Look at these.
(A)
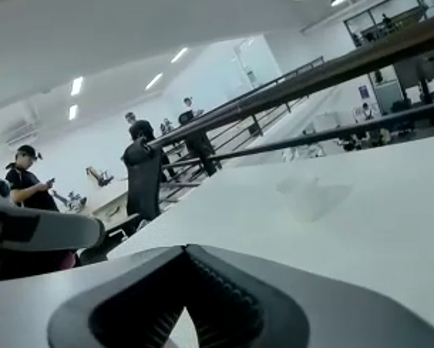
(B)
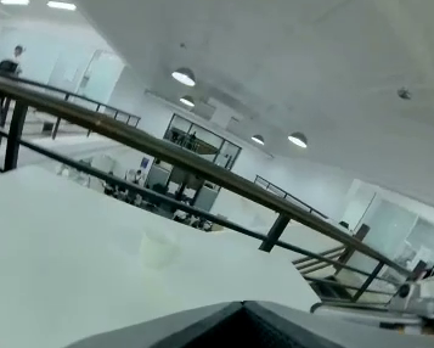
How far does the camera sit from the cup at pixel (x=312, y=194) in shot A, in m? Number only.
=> 0.41
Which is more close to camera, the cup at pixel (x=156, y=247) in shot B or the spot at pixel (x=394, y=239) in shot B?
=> cup at pixel (x=156, y=247) in shot B
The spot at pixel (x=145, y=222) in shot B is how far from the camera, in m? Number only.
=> 0.60
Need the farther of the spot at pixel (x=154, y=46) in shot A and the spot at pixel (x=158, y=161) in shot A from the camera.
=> spot at pixel (x=154, y=46) in shot A
